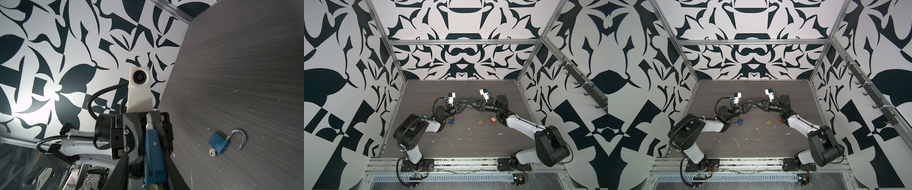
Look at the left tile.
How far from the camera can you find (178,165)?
37.8 cm

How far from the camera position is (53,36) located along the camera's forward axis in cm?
58.1

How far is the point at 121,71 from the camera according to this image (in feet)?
2.265

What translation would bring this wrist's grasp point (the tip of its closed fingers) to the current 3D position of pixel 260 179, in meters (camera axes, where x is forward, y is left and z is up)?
(0.093, -0.204, -0.086)

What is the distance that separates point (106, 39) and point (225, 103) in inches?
26.08

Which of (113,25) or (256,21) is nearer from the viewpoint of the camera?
(256,21)

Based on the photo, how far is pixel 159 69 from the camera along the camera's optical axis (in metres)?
0.733

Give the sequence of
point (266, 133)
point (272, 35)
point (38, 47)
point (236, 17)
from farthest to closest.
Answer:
point (38, 47)
point (236, 17)
point (272, 35)
point (266, 133)

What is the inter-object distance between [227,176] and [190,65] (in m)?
0.409

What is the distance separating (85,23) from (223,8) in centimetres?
66.5

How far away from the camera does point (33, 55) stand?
22.95 inches

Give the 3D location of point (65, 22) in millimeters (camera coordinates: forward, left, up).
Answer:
(579, 433, 375)

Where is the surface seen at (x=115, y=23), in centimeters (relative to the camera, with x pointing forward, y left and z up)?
(62.6, 17.6, 40.4)

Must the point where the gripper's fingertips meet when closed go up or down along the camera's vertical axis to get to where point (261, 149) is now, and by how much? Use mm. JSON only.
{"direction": "down", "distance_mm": 42}

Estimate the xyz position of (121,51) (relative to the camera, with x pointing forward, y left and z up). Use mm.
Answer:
(664, 150, 262)

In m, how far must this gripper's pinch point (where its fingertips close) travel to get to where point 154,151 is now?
0.019

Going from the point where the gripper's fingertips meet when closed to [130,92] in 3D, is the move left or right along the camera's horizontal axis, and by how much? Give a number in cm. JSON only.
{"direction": "left", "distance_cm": 2.2}

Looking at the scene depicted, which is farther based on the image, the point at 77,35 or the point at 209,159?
the point at 77,35

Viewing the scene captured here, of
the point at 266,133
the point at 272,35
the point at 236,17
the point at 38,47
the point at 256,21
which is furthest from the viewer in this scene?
the point at 38,47

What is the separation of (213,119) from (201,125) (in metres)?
0.049

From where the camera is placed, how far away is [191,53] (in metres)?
0.521

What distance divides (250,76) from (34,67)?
93.9 centimetres

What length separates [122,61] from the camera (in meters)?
0.679

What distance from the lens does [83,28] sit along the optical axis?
600 mm

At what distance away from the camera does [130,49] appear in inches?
26.50

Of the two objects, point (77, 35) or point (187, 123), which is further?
point (77, 35)

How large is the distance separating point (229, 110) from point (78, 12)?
2.629ft
